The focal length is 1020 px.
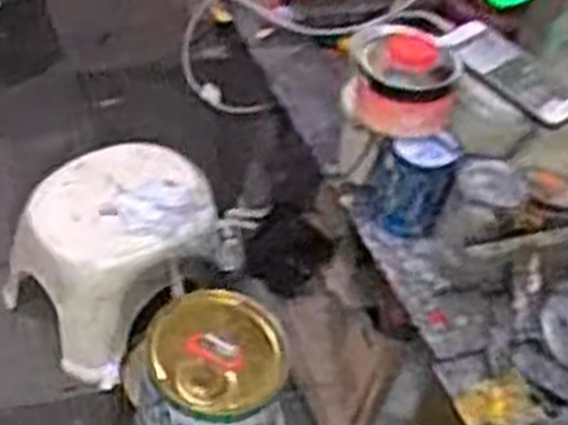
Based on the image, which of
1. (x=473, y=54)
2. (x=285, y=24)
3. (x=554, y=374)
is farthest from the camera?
(x=285, y=24)

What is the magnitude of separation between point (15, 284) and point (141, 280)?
0.233 meters

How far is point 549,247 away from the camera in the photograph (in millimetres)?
1079

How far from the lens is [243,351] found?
1180mm

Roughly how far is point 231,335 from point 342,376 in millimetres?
320

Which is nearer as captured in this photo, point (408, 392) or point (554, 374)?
point (554, 374)

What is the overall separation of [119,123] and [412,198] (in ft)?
3.563

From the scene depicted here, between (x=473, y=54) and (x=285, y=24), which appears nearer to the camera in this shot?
(x=473, y=54)

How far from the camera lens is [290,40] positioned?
4.448ft

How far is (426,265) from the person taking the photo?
1.092 meters

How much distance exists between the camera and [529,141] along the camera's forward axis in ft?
3.859

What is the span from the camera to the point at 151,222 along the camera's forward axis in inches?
61.86

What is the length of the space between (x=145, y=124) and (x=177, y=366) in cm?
99.0

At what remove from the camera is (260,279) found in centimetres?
161.2

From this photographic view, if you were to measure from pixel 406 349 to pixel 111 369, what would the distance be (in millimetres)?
517

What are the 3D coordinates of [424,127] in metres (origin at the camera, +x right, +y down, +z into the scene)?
(0.142, -0.086, 1.073)

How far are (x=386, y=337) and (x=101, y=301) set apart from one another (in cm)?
46.3

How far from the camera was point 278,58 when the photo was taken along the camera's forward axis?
1355 millimetres

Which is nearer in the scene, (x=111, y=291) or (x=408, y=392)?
(x=408, y=392)

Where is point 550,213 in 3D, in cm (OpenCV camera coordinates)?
(27.3, 0.2, 109.6)

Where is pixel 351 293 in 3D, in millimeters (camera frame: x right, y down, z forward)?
(93, 112, 1433)

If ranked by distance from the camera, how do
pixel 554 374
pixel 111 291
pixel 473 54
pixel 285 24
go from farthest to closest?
pixel 111 291 → pixel 285 24 → pixel 473 54 → pixel 554 374

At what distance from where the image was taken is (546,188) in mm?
1117
